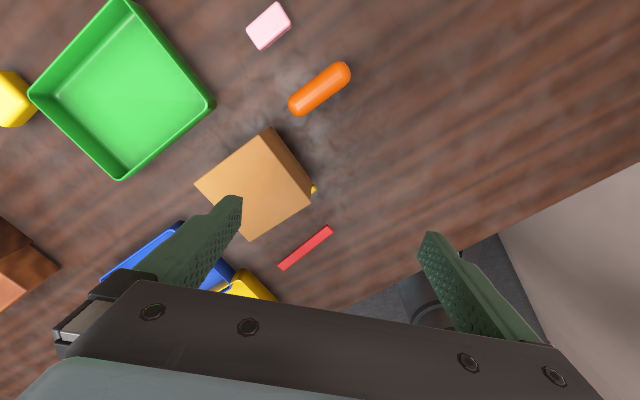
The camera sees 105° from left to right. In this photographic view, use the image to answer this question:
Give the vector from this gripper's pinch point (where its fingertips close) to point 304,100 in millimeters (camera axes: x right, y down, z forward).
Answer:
(-27, -141, 157)

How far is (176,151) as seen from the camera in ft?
1.194

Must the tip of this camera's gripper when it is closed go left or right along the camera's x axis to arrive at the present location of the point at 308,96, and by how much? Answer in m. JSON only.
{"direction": "left", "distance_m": 0.022}

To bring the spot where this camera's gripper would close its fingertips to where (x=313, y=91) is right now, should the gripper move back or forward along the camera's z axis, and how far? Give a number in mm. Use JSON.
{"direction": "forward", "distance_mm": 153}

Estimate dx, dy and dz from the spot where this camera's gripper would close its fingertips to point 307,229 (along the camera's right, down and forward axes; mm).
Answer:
(-29, 32, 262)

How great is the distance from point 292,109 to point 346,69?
81 mm

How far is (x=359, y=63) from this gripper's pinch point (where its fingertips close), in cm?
25.9

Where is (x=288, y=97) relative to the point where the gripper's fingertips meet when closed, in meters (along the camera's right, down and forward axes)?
(-0.050, -0.155, 0.183)

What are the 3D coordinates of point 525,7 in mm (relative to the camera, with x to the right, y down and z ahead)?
(245, -229, 295)

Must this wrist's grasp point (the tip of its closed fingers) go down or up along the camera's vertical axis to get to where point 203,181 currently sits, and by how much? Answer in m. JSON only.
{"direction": "up", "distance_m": 0.039}

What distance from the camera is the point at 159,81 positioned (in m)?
0.325

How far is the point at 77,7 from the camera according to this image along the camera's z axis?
297 millimetres

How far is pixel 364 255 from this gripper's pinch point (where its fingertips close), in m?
0.301

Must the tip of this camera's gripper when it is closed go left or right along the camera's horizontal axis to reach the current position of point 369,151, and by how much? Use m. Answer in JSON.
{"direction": "right", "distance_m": 0.065}

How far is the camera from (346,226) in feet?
1.350

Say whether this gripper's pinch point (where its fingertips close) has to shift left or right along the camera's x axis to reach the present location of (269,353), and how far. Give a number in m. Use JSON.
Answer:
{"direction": "left", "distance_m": 0.018}

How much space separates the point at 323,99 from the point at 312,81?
0.081 feet

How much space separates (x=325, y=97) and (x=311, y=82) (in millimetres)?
24

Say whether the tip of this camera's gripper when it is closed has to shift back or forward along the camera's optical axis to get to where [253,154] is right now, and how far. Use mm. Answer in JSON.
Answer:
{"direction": "forward", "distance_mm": 128}

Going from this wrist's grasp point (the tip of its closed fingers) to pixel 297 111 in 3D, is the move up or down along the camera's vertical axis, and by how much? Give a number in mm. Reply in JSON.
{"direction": "up", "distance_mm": 130}
